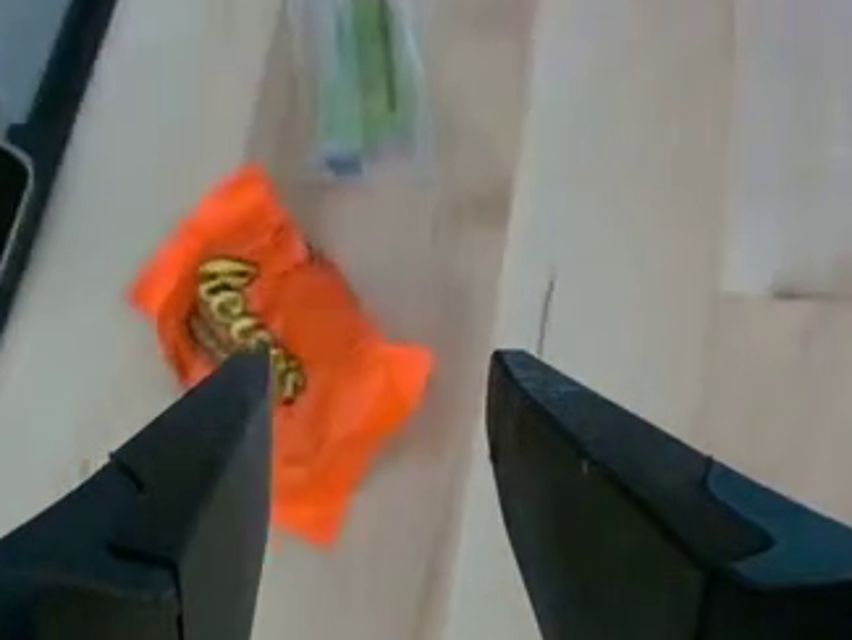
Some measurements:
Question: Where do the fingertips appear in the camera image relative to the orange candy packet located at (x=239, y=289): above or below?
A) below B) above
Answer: A

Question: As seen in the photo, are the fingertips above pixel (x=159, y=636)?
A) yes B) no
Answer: A

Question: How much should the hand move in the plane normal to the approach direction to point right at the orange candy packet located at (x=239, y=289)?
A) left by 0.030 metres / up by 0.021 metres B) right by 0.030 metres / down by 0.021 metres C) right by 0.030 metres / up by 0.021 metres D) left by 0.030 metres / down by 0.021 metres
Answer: D

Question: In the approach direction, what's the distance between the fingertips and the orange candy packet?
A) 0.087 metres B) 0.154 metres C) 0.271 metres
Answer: A

